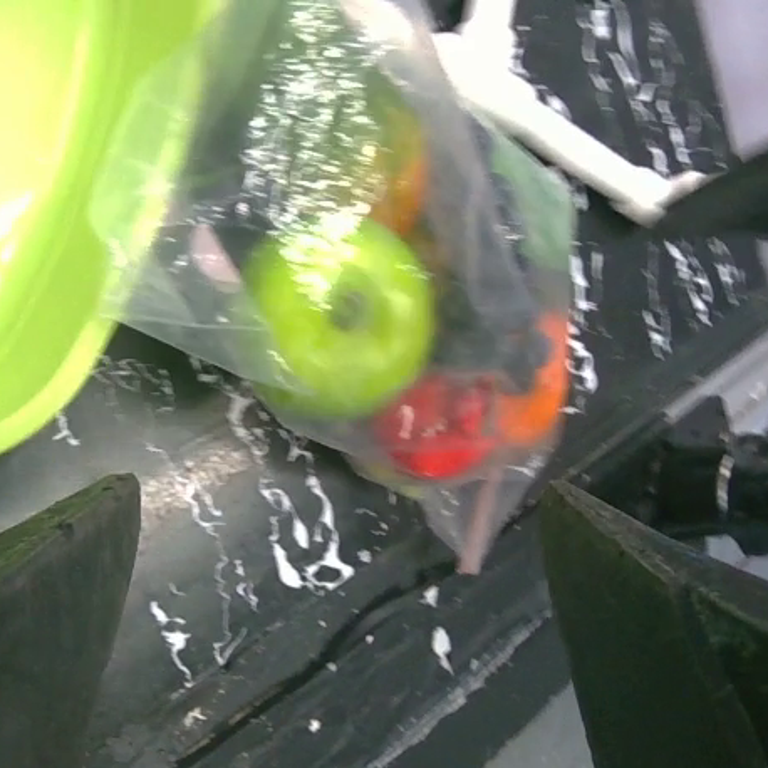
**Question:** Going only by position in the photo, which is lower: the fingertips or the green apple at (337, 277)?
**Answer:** The fingertips.

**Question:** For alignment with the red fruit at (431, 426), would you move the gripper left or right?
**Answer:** Right.

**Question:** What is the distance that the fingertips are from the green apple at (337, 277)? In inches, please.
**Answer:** 4.9 inches.

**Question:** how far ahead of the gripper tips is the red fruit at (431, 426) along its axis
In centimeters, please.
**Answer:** 11.1 centimeters.

